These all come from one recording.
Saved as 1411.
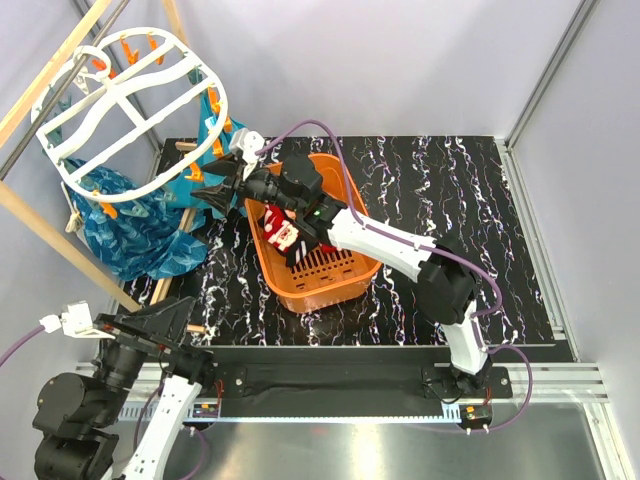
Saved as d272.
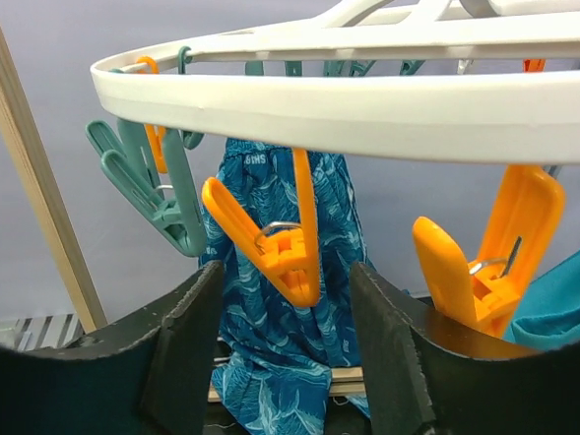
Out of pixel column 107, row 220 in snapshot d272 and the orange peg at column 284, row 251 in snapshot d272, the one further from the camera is pixel column 107, row 220 in snapshot d272.
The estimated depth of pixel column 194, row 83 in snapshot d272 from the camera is 10.8 cm.
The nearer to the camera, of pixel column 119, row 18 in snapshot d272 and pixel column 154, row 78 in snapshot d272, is pixel column 154, row 78 in snapshot d272.
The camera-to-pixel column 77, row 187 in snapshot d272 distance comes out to 47.9 cm.
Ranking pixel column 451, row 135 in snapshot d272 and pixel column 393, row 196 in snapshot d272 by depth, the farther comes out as pixel column 393, row 196 in snapshot d272.
